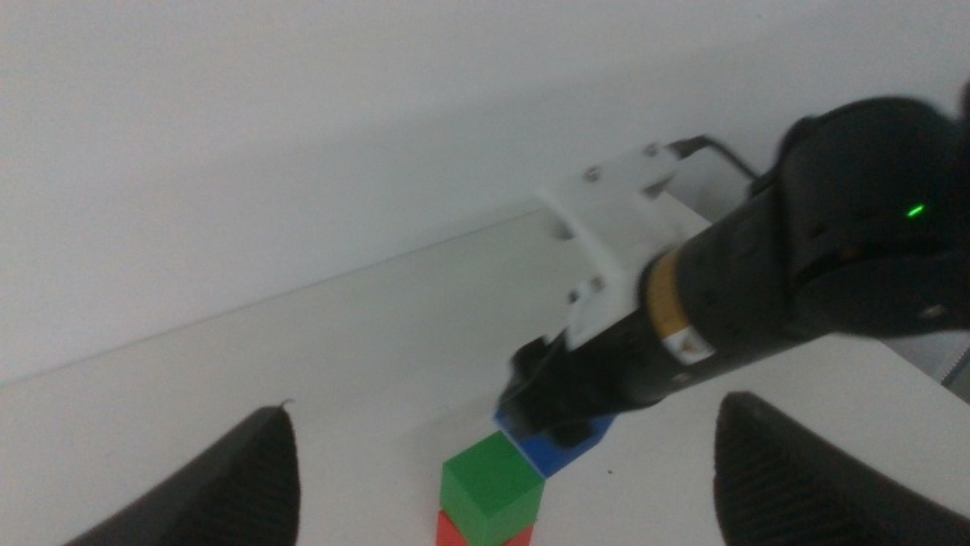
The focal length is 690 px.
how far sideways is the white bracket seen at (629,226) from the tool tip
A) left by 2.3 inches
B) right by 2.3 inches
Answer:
B) right by 2.3 inches
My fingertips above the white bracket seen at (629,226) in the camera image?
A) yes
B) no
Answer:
B) no
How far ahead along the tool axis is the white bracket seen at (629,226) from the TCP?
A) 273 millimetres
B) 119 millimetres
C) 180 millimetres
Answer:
C) 180 millimetres
